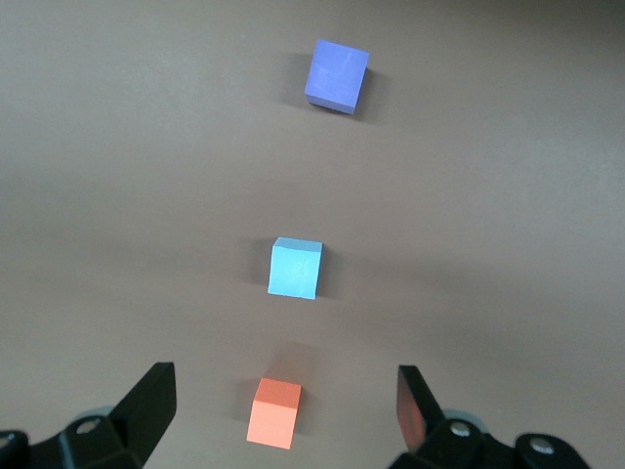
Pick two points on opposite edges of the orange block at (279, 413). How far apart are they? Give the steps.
True size ≈ 5.9 cm
Endpoints: (252, 408), (295, 417)
Size in the image = √((295 − 252)² + (417 − 408)²) = 44 px
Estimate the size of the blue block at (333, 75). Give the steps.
True size ≈ 5.8 cm
Endpoints: (311, 70), (361, 83)
Size in the image = √((361 − 311)² + (83 − 70)²) = 52 px
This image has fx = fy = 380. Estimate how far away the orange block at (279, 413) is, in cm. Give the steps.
Depth = focal length × true size ÷ size in the image = 380 × 5.9 ÷ 44 = 51.0 cm
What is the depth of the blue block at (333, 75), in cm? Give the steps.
Depth = focal length × true size ÷ size in the image = 380 × 5.8 ÷ 52 = 42.4 cm
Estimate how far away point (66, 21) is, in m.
0.480
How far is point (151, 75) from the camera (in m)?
0.487
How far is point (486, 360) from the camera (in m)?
0.535
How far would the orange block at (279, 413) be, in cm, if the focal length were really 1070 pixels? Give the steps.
Depth = focal length × true size ÷ size in the image = 1070 × 5.9 ÷ 44 = 143.5 cm
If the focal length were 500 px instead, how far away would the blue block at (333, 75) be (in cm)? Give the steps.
Depth = focal length × true size ÷ size in the image = 500 × 5.8 ÷ 52 = 55.8 cm
